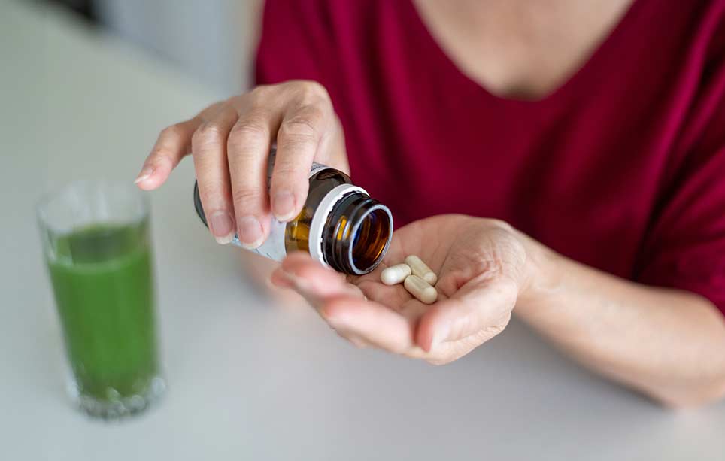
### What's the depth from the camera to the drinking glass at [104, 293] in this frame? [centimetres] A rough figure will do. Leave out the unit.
64

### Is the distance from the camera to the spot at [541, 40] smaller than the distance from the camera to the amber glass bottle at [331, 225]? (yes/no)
No.

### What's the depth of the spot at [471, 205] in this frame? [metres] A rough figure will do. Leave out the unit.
0.84

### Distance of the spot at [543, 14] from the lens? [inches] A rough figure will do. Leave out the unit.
32

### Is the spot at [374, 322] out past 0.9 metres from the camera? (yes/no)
No.

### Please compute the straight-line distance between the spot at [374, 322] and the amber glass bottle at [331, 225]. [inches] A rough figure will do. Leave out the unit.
3

